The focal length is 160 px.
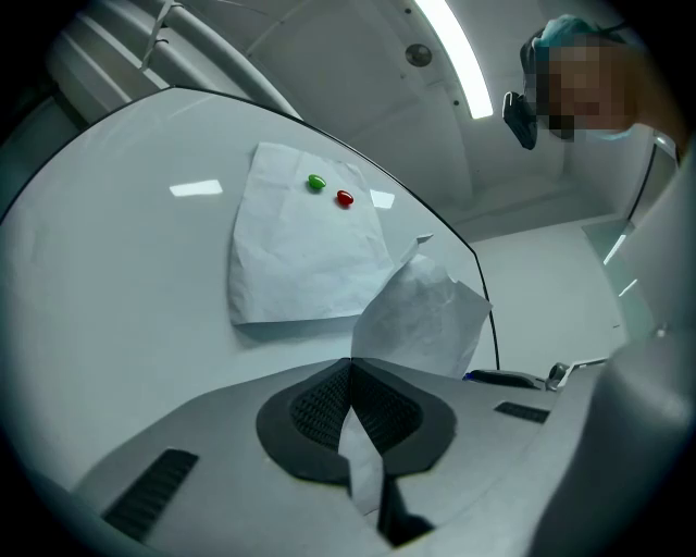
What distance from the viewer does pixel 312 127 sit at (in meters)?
0.316

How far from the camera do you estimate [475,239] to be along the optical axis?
1.545 metres

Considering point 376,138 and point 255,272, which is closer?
point 255,272

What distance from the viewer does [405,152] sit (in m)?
1.498

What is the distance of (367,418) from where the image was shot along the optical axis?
3.24 inches

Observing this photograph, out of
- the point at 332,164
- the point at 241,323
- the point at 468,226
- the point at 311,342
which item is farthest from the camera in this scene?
the point at 468,226

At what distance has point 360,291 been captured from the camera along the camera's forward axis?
0.624 ft

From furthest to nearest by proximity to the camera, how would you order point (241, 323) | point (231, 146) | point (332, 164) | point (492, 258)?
point (492, 258) > point (332, 164) > point (231, 146) > point (241, 323)

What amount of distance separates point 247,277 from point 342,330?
10.4 cm

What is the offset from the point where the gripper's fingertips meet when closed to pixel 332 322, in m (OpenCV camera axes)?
(-0.025, -0.008, 0.051)

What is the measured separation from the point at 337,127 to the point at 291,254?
6.459 ft

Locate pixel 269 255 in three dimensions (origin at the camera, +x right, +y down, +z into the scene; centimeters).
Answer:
(-7.9, -2.3, 15.1)

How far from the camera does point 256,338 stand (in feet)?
0.394

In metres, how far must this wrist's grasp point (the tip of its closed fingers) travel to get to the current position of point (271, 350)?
0.074

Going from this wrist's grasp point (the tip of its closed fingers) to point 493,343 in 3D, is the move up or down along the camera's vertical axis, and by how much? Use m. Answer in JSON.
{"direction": "down", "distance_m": 0.140}

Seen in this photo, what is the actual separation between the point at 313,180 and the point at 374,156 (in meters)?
1.877

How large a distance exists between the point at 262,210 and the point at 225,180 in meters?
0.068

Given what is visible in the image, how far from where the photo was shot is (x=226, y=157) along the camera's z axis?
0.165m

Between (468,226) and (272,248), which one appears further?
(468,226)

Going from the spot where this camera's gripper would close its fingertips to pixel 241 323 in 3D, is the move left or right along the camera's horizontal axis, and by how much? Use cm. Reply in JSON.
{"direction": "left", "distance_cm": 9.5}

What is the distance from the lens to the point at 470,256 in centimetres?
51.7

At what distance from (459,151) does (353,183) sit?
1984 mm

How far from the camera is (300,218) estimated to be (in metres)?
0.189

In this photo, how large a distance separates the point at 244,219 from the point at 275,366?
147mm

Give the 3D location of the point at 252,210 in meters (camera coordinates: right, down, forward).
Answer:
(-0.107, -0.075, 0.159)

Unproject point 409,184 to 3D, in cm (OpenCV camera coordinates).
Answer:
(75.2, -117.5, 182.3)

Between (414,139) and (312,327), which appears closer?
(312,327)
